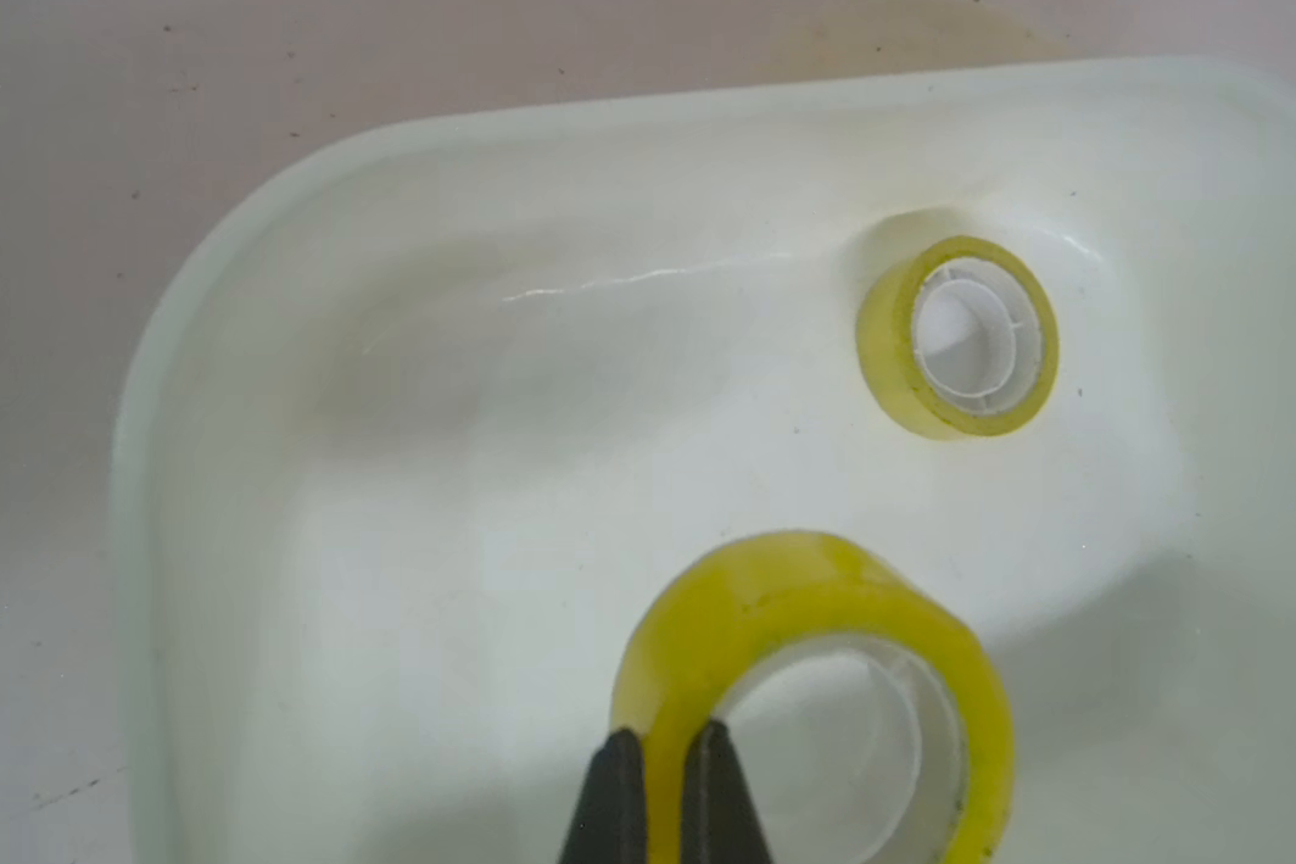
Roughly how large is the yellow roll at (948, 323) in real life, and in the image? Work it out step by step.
Real span ≈ 4.6 cm
Opposite edges: (915, 256), (1004, 433)
Span in pixels = √((1004 - 915)² + (433 - 256)²) = 198 px
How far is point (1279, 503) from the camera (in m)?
0.211
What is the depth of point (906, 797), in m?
0.109
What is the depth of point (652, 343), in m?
0.194
